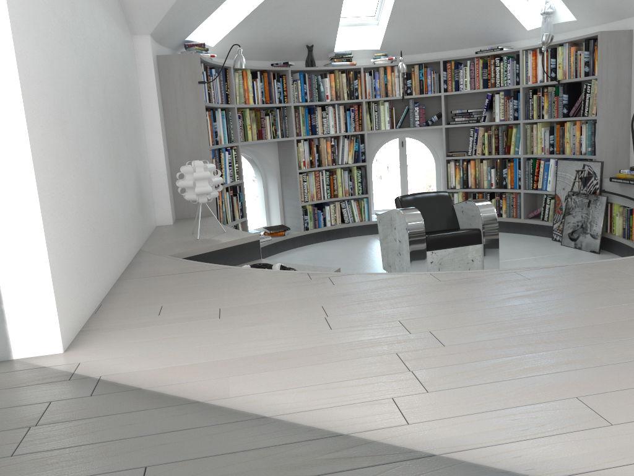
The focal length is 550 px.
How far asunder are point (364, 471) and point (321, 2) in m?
5.46

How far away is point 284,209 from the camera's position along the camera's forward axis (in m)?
6.67

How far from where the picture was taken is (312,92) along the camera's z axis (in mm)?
6392

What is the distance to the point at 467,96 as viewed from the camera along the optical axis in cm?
667

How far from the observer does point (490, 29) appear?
6.21 m

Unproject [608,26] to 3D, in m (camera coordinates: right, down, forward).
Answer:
(2.87, -1.91, 5.39)

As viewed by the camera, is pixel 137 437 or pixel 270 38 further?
pixel 270 38

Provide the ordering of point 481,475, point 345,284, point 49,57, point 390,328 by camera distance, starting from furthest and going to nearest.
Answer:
point 345,284 → point 49,57 → point 390,328 → point 481,475

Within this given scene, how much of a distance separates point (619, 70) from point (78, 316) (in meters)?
5.17

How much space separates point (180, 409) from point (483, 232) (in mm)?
3623

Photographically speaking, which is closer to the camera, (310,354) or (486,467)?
(486,467)

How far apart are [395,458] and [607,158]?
5.01 m

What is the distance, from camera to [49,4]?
2135mm

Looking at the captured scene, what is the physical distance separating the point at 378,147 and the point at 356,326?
5.44 metres

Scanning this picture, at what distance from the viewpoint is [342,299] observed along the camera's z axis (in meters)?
2.24

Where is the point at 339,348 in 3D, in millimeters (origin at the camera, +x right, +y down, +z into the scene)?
(72, 403, 1752)

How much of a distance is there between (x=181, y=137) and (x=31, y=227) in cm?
291

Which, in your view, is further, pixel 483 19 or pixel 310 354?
pixel 483 19

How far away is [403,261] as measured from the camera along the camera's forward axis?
4.59 meters

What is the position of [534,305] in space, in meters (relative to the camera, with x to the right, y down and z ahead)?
(0.79, 0.31, 2.00)

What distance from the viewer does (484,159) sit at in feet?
22.0

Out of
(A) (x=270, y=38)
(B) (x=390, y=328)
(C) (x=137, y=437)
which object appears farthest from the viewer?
(A) (x=270, y=38)

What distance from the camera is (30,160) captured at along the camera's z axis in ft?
5.81
